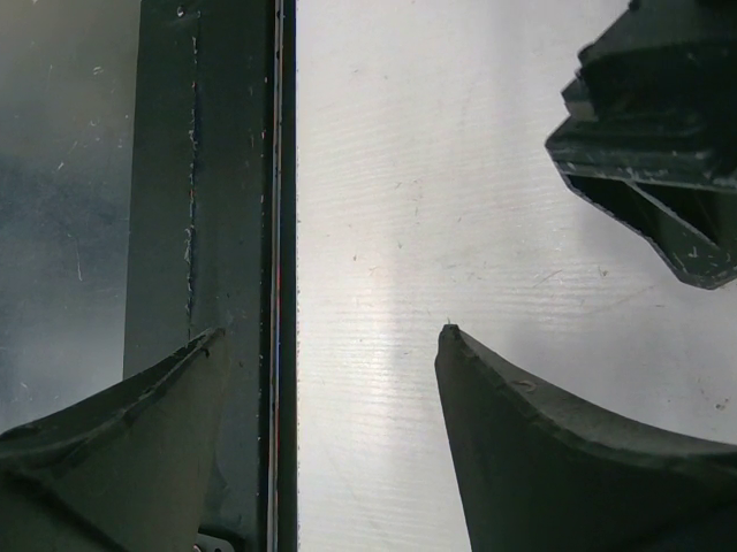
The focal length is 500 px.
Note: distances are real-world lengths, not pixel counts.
The vector from the point at <261, 281> to the point at <637, 216> has a length of 23 centimeters.
The depth at the point at <181, 526> is 10 centimeters.
Between the point at <25, 92> and the point at <204, 435>, the one lying at greater depth is the point at <25, 92>.
The distance of the point at <181, 526> from the point at <25, 92> is about 52 centimeters.
The camera's distance to the point at <500, 269> comes out to 26 centimeters.
In this image, the depth of the point at <637, 216> is roughly 17 centimeters.
The photo places the point at <261, 281> at a depth of 33 centimeters.
The camera sees the point at <355, 428> at a depth of 29 centimeters.
